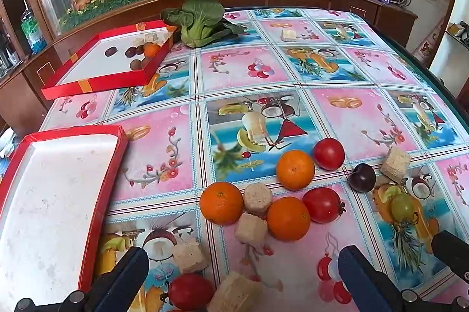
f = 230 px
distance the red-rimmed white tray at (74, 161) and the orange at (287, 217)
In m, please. 0.265 meters
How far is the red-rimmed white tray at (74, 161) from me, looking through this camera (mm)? 231 millimeters
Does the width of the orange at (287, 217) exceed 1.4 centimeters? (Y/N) Y
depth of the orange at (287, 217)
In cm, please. 16.5 centimeters
